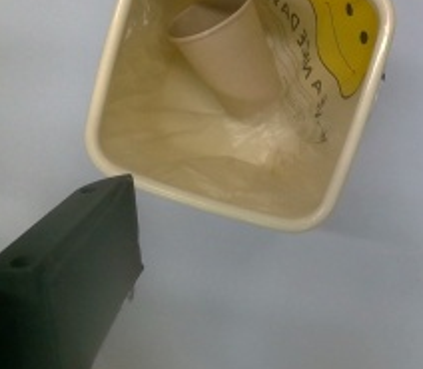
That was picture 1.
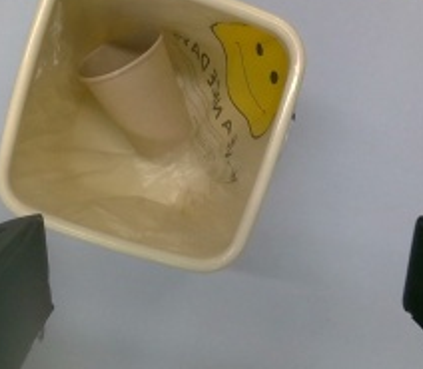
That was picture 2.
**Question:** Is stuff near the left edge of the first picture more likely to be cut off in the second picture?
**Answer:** Yes.

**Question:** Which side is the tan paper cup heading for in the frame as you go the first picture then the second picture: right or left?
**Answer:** Left.

